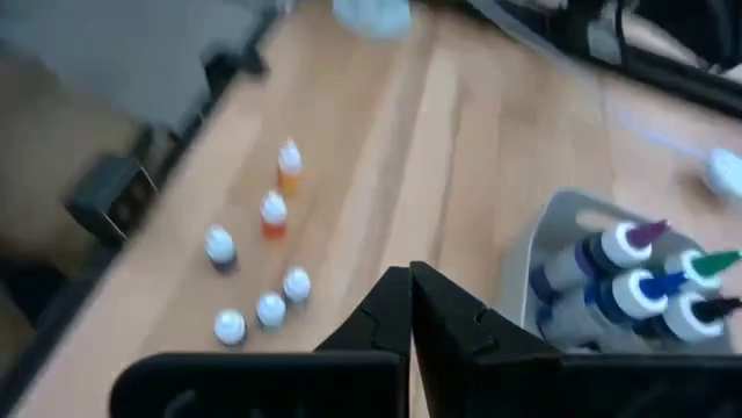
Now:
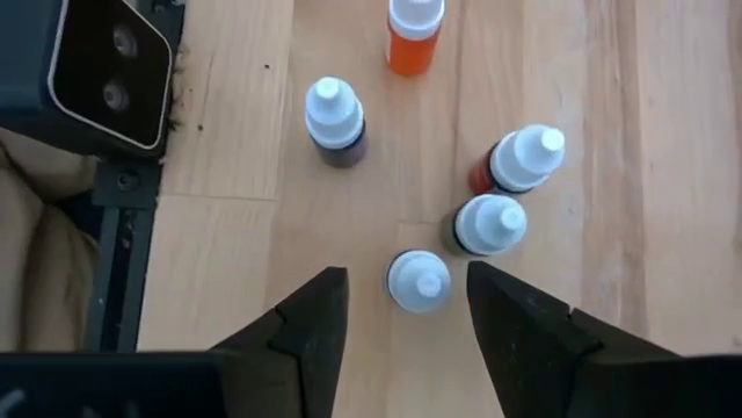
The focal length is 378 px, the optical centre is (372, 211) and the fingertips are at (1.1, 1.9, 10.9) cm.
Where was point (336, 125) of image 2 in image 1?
[220, 252]
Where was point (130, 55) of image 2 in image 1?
[138, 198]
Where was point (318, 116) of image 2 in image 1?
[212, 246]
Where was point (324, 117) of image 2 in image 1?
[215, 247]
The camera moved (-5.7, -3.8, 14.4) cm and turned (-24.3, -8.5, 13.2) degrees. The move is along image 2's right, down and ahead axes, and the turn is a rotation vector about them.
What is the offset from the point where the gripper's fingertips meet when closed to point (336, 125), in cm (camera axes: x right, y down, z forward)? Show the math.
Same point in image 1: (220, 252)
Lens distortion: small
Without the rotation = (220, 252) rotated by (24.3, 8.5, -13.2) degrees = (273, 118)
Parallax in x = 273 - 336 = -63 px
Pixels from centre = 273 - 372 = -99 px
Depth = (focal length * move right - pixels from centre * move ahead) / parallax = (378 * (-5.7) - (-99) * 14.4) / (-63) = (-2154.6 - (-1425.6)) / (-63) = -729 / (-63) = 11.6 cm
Right of the camera = (x - centre x) * depth / focal length = (336 - 372) * 11.6 / 378 = -1.1 cm
Down from the camera = (y - centre y) * depth / focal length = (125 - 211) * 11.6 / 378 = -2.6 cm
Offset = (right, down, depth) - fingertips = (-1.1, -2.6, 11.6) - (1.1, 1.9, 10.9) = (-2.2, -4.5, 0.7) cm
Is that point where the fingertips would close? no
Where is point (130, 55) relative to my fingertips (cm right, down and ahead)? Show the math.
Same point in image 1: (138, 198)
Lens distortion: small
Without the rotation = (138, 198) rotated by (24.3, 8.5, -13.2) degrees = (180, 85)
Parallax in x = 180 - 130 = 50 px
Pixels from centre = 180 - 372 = -192 px
Depth = (focal length * move right - pixels from centre * move ahead) / parallax = (378 * (-5.7) - (-192) * 14.4) / 50 = (-2154.6 - (-2764.8)) / 50 = 610.2 / 50 = 12.2 cm
Right of the camera = (x - centre x) * depth / focal length = (130 - 372) * 12.2 / 378 = -7.8 cm
Down from the camera = (y - centre y) * depth / focal length = (55 - 211) * 12.2 / 378 = -5.0 cm
Offset = (right, down, depth) - fingertips = (-7.8, -5.0, 12.2) - (1.1, 1.9, 10.9) = (-8.9, -6.9, 1.3) cm
Is that point where the fingertips would close? no
